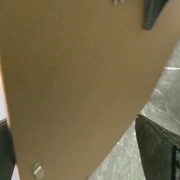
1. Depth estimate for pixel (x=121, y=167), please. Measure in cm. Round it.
It's 54 cm away.
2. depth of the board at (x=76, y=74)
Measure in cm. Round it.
Its depth is about 13 cm.
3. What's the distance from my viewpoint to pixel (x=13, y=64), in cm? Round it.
It's 9 cm away.
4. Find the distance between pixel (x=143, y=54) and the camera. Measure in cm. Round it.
I'd say 24 cm.
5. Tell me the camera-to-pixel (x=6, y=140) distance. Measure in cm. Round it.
The camera is 12 cm from pixel (x=6, y=140).
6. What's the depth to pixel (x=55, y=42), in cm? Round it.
Pixel (x=55, y=42) sits about 10 cm away.
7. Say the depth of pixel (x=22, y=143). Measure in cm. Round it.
Its depth is about 12 cm.
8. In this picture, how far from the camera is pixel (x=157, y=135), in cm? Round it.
Close to 10 cm.
